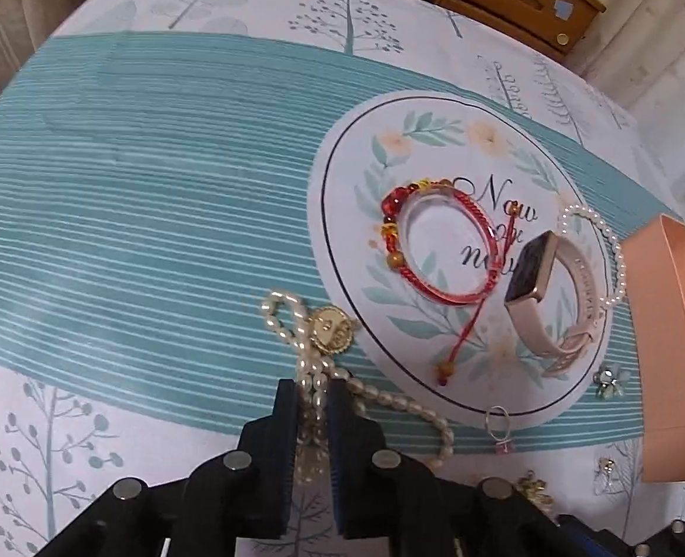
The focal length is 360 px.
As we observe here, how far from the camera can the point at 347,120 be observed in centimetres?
20.1

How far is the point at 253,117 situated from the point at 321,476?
0.186 meters

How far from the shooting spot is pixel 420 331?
0.163 metres

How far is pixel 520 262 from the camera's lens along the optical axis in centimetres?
18.6

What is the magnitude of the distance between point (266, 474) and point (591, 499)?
0.209 metres

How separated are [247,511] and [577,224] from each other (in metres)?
0.264

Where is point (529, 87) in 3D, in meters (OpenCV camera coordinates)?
(0.186, -0.187, 0.283)

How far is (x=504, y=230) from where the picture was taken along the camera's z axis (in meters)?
0.198

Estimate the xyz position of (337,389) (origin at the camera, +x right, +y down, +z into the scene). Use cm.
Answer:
(-0.1, 3.7, 11.6)

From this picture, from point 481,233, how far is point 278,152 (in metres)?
0.119

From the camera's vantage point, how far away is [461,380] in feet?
0.520

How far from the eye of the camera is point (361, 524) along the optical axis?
0.067 meters

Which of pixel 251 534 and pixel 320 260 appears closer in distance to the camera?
pixel 251 534

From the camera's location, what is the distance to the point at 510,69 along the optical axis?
0.943 ft

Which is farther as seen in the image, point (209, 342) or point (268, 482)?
point (209, 342)

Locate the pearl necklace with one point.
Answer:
[382, 395]

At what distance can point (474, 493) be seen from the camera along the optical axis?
0.072 metres

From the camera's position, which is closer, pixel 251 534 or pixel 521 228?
pixel 251 534
